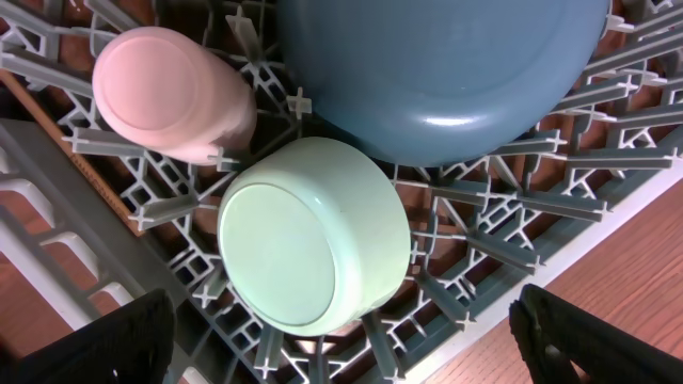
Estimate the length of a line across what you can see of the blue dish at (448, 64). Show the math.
Physical span: about 15.9 cm
Edge pixels: (300, 83), (572, 83)
Apparent span = 572 - 300 = 272 px
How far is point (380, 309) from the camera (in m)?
0.290
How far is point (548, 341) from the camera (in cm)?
8.1
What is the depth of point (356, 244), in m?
0.168
